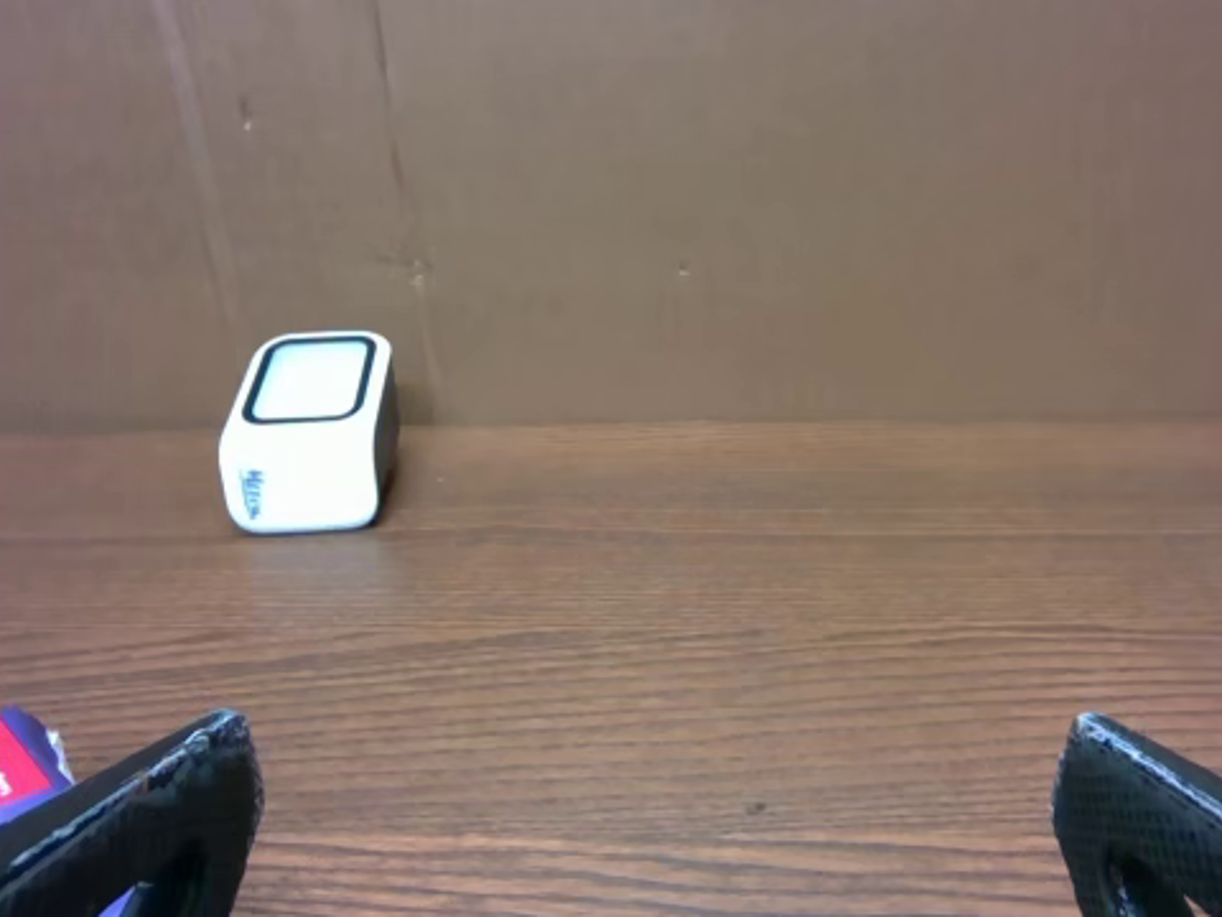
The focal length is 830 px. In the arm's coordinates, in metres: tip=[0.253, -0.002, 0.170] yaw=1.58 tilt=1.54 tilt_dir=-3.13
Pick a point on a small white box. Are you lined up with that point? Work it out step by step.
Small white box: pixel (311, 431)
Where the gripper would land if lowered vertically: below the image
Gap right in the image ~ -0.206 m
Gap up in the image ~ 0.368 m
Image right, in the arm's axes = (cos(yaw), sin(yaw)) = (cos(1.58), sin(1.58)) = (-0.009, 1.000)
Image up, in the arm's axes = (-sin(yaw), cos(yaw)) = (-1.000, -0.009)
Move = gap right * image right + gap up * image up = -0.206 * (-0.009, 1.000) + 0.368 * (-1.000, -0.009) = (-0.366, -0.209) m
New position = tip + move = (0.253, -0.002) + (-0.366, -0.209) = (-0.113, -0.211) m
Length of the move = sqrt((-0.366)**2 + (-0.209)**2) = 0.421 m
Lined up (within 0.02 m)? 0.421 >= 0.02, so no
